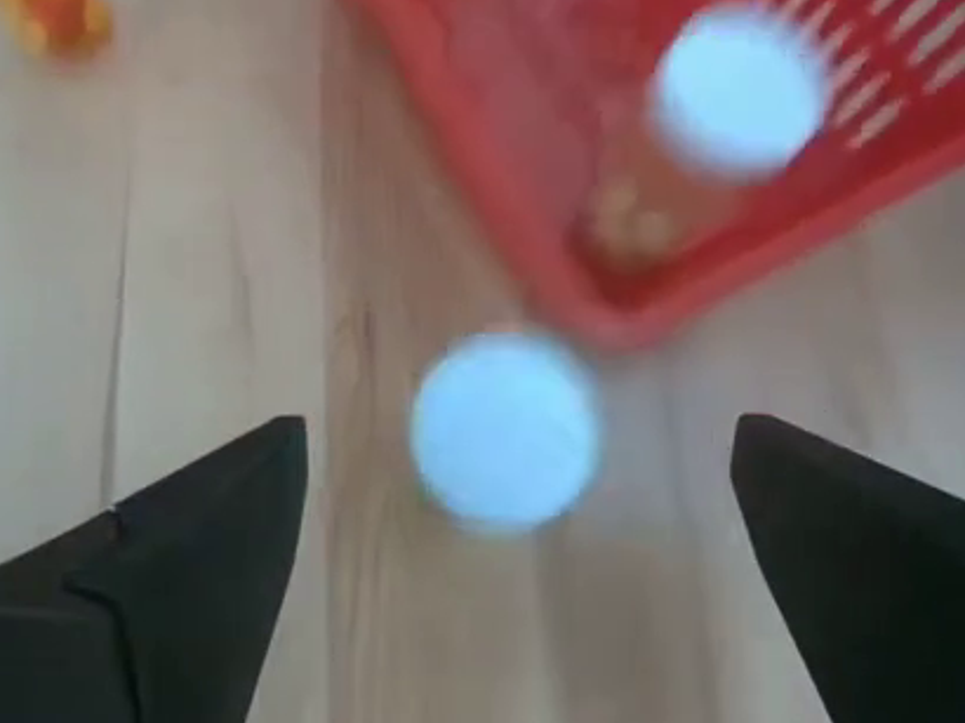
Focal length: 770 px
Input: Relative to my fingertips, how far to the side is the white cap at (742,71)?
Output: Right by 0.035 m.
Input: How far is it, along the gripper's heading, from the fingertips to the white cap at (742,71)?
Output: Roughly 0.030 m.
